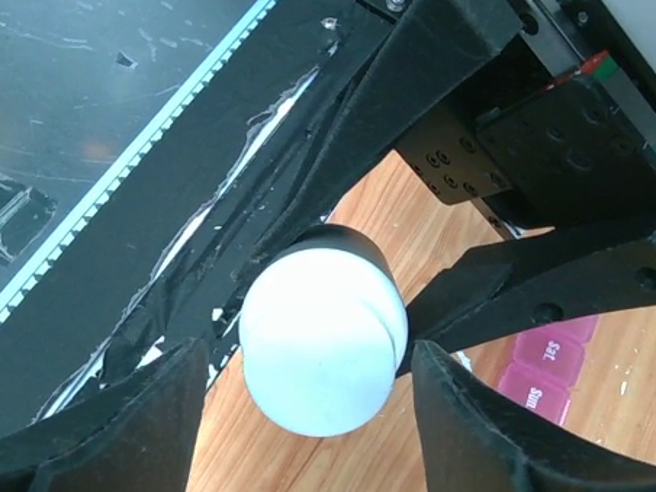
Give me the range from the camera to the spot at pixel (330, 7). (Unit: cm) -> 41.3 cm.
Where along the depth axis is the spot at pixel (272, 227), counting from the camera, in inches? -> It's about 7.2 in away.
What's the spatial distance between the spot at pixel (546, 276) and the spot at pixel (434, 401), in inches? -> Around 2.4 in.
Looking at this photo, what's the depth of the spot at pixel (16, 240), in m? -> It's 0.329 m away.
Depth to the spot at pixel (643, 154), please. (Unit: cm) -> Maybe 13.0 cm.
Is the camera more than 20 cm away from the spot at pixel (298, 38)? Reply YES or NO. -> YES.
